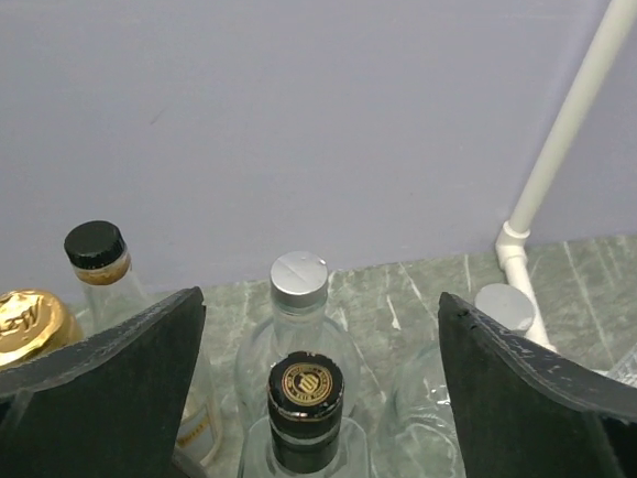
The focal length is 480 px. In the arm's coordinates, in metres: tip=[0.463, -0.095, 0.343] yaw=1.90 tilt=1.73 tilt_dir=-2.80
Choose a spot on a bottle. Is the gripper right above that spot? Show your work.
Bottle: at (304, 468)
Where the gripper would land: (314, 391)
Error right in the image ~ -0.002 m
Error up in the image ~ -0.012 m
Image right, in the arm's axes = (cos(yaw), sin(yaw)) = (cos(1.90), sin(1.90)) = (-0.323, 0.946)
Image up, in the arm's axes = (-sin(yaw), cos(yaw)) = (-0.946, -0.323)
Move = error right * image right + error up * image up = -0.002 * (-0.323, 0.946) + (-0.012) * (-0.946, -0.323) = (0.012, 0.002) m
Target = tip + move = (0.463, -0.095) + (0.012, 0.002) = (0.475, -0.093) m
Length of the move = sqrt(0.012**2 + 0.002**2) = 0.012 m
Lined up (within 0.02 m)? 0.012 < 0.02, so yes
